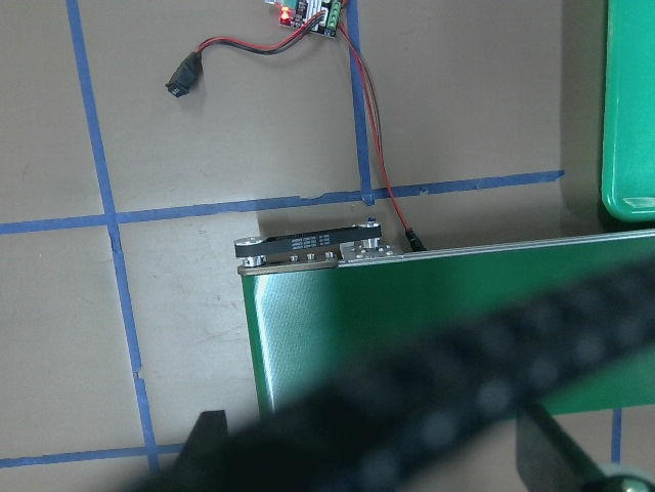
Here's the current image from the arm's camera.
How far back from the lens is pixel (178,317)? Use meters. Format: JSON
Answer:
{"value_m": 0.459}
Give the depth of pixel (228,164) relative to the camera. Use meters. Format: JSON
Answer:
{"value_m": 0.434}
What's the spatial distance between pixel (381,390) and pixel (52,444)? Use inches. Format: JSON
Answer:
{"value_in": 20.0}
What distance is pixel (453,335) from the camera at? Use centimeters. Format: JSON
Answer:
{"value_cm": 12.3}
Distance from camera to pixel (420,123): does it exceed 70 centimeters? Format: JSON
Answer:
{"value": false}
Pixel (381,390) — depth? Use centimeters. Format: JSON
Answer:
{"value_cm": 10.2}
